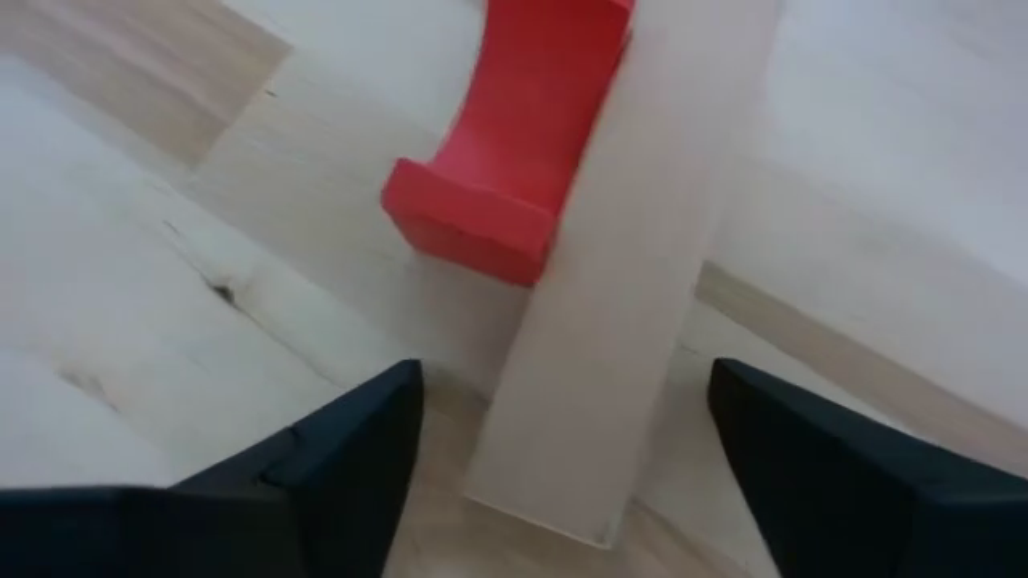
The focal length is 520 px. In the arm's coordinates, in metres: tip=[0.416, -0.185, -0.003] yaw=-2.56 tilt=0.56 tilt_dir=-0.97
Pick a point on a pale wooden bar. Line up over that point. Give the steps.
Pale wooden bar: at (619, 305)
Going straight down, the gripper lands at: (567, 385)
Gap right in the picture ≈ 0.010 m
Gap up in the picture ≈ 0.015 m
Picture right, in the arm's axes = (cos(yaw), sin(yaw)) = (cos(-2.56), sin(-2.56)) = (-0.836, -0.549)
Picture up, in the arm's axes = (-sin(yaw), cos(yaw)) = (0.549, -0.836)
Move = gap right × picture right + gap up × picture up = 0.010 × (-0.836, -0.549) + 0.015 × (0.549, -0.836) = (0.000, -0.018) m
Target = tip + move = (0.416, -0.185) + (0.000, -0.018) = (0.416, -0.203) m
Distance to move = √(0.000² + (-0.018)²) = 0.018 m
Already lined up (within 0.02 m)? 0.018 < 0.02, so yes
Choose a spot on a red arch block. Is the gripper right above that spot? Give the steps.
Red arch block: at (522, 137)
Going straight down, the gripper lands at: (567, 385)
Gap right in the picture ≈ -0.009 m
Gap up in the picture ≈ 0.049 m
Picture right, in the arm's axes = (cos(yaw), sin(yaw)) = (cos(-2.56), sin(-2.56)) = (-0.836, -0.549)
Picture up, in the arm's axes = (-sin(yaw), cos(yaw)) = (0.549, -0.836)
Move = gap right × picture right + gap up × picture up = -0.009 × (-0.836, -0.549) + 0.049 × (0.549, -0.836) = (0.034, -0.036) m
Target = tip + move = (0.416, -0.185) + (0.034, -0.036) = (0.450, -0.221) m
Distance to move = √(0.034² + (-0.036)²) = 0.050 m
Lined up (within 0.02 m)? 0.050 ≥ 0.02, so no
